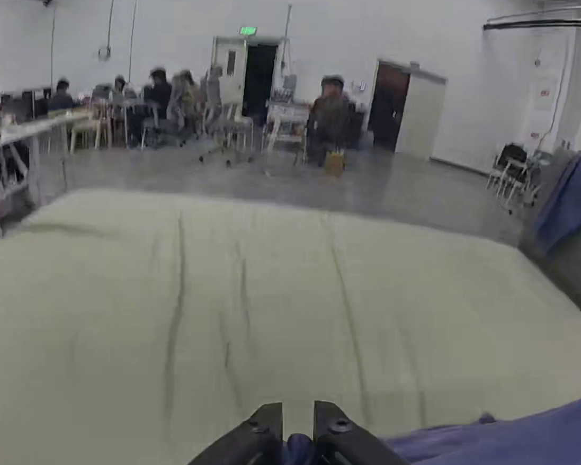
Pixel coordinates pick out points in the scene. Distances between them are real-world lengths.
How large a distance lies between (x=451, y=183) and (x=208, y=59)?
18.155 feet

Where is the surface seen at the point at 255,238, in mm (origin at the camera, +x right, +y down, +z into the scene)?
(-96, 16, 830)

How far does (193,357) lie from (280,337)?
0.156 metres

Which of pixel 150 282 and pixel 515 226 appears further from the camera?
pixel 515 226

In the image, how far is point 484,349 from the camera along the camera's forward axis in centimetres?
52.3

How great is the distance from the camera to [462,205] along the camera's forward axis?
3.733m

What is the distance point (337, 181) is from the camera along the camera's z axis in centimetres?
358.8

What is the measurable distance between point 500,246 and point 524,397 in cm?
87.5

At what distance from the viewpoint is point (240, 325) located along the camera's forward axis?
20.39 inches

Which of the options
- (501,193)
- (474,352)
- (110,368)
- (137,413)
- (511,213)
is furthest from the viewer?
(501,193)

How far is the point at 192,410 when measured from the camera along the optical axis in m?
0.352

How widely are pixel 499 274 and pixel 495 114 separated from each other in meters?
7.478

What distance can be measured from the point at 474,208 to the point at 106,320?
440.1cm

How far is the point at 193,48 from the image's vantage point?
568.5 cm

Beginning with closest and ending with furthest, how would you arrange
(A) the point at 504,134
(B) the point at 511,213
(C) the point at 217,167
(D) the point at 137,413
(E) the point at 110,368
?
1. (D) the point at 137,413
2. (E) the point at 110,368
3. (C) the point at 217,167
4. (B) the point at 511,213
5. (A) the point at 504,134

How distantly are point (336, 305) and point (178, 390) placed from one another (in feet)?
1.166

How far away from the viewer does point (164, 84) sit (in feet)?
12.688

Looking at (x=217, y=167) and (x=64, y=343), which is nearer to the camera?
(x=64, y=343)

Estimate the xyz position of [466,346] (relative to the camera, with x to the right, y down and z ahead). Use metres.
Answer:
(0.371, 0.227, 0.530)

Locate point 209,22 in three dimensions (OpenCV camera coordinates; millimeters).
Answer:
(-1702, -4591, 5441)

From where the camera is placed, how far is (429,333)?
0.557 meters

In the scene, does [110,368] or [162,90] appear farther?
[162,90]

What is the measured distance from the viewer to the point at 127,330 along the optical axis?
463 millimetres
